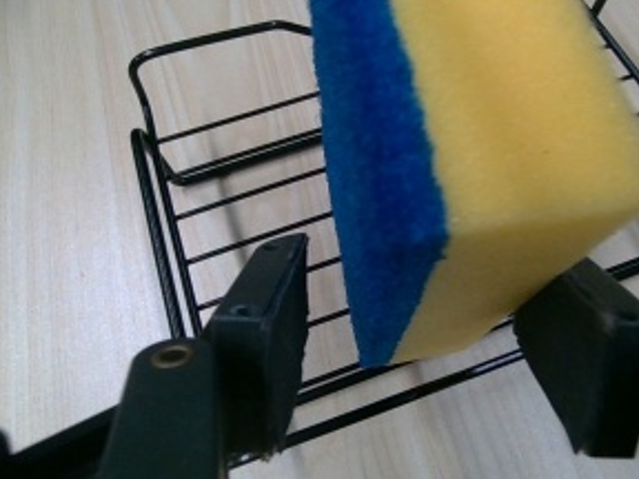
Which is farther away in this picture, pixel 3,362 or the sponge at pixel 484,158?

pixel 3,362

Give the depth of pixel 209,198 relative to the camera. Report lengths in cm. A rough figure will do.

22 centimetres

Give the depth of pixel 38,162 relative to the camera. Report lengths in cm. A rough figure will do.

24 centimetres

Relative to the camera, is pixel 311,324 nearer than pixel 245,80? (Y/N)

Y

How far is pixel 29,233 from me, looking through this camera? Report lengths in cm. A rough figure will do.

22 centimetres

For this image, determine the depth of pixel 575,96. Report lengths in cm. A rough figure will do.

6 centimetres

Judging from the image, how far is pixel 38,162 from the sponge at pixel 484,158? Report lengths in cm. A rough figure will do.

24 centimetres

